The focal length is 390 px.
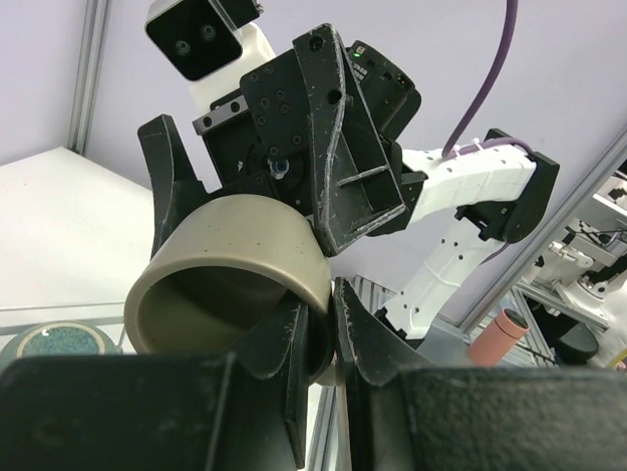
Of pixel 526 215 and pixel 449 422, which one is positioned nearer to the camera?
pixel 449 422

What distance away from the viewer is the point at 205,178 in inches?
35.91

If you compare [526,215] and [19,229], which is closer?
[526,215]

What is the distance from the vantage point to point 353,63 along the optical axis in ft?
0.898

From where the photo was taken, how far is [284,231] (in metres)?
0.126

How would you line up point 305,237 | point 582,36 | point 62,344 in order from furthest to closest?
point 582,36 > point 62,344 > point 305,237

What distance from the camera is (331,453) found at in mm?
550

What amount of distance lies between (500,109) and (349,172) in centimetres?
70.6

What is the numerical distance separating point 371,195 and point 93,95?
894mm

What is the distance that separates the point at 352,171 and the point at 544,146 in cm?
75.0

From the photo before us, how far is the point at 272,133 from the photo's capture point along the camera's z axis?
0.218 meters

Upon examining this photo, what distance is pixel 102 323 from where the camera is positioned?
0.460m

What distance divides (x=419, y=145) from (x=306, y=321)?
2.523 feet

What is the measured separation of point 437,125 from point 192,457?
0.837m

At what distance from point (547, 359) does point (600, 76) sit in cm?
68.6

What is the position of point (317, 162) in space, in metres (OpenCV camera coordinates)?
(0.002, -0.030, 0.159)

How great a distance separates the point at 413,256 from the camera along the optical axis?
92.3 centimetres

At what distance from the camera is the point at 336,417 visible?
0.600m

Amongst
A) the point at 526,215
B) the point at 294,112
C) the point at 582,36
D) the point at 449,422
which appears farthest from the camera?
the point at 582,36

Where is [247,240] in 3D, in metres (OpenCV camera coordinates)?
(-0.019, 0.001, 0.113)

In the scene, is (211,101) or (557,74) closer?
(211,101)

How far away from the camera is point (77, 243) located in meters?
0.662

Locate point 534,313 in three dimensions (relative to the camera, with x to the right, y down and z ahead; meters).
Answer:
(0.756, 0.268, 1.319)
